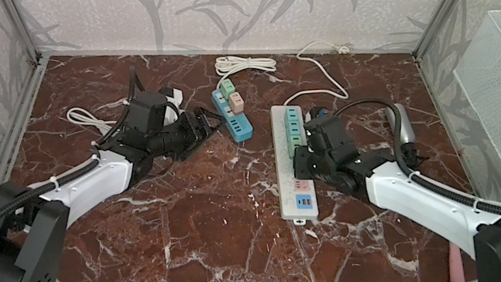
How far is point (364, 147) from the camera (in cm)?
104.1
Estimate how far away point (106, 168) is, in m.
0.607
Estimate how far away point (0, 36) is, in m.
1.119
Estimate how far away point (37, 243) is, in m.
0.457
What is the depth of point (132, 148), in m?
0.705
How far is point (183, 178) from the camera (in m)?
0.981
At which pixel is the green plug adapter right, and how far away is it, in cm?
(227, 88), 106.4 cm
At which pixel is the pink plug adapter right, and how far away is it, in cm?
(236, 102), 103.6 cm
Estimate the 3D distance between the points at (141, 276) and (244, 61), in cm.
63.3
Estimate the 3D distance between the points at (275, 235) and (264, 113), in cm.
33.5
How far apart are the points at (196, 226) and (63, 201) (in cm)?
47.2
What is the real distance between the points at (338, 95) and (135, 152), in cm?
64.1
